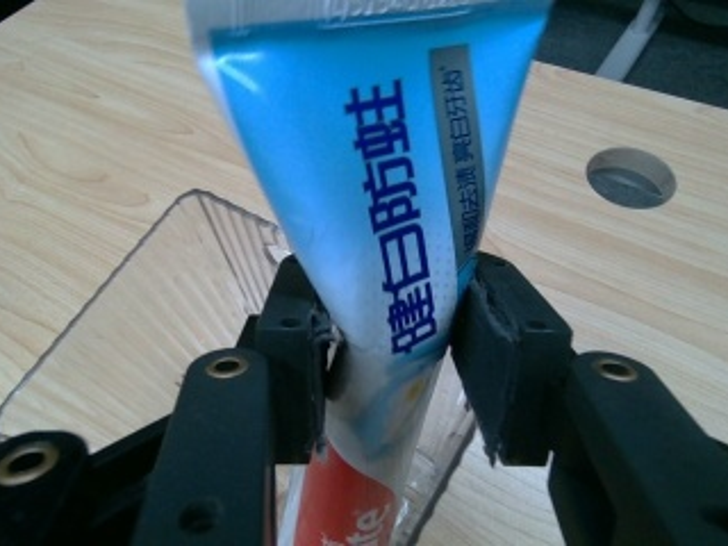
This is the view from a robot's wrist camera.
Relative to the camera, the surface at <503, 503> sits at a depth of 20.5 cm.
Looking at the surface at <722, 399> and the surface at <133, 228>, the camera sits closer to the surface at <722, 399>.
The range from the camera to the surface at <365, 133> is 7.0 cm.
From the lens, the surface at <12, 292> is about 28.2 cm away.
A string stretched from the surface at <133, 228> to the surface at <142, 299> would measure 17.0 cm.
